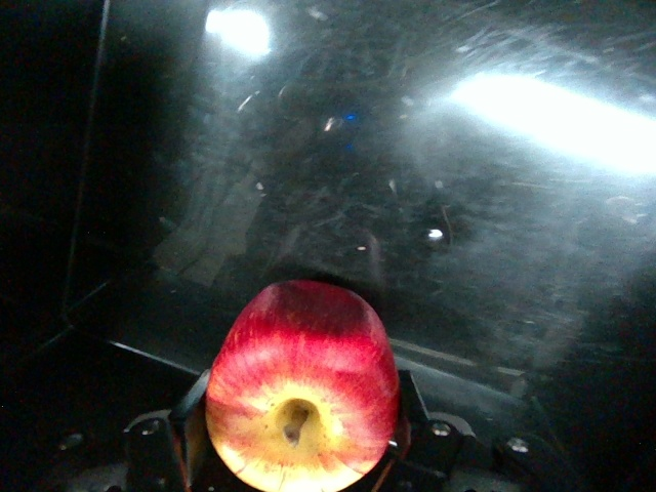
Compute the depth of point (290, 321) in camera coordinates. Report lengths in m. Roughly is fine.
Maybe 0.13 m.
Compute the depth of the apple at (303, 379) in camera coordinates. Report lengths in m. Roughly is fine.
Maybe 0.12 m.
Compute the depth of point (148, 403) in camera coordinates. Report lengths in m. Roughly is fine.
Maybe 0.18 m.
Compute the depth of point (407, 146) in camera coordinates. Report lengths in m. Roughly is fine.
Maybe 0.15 m.
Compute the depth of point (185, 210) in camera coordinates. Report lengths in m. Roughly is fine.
Maybe 0.17 m.
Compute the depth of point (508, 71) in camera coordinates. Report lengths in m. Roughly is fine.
Maybe 0.14 m.
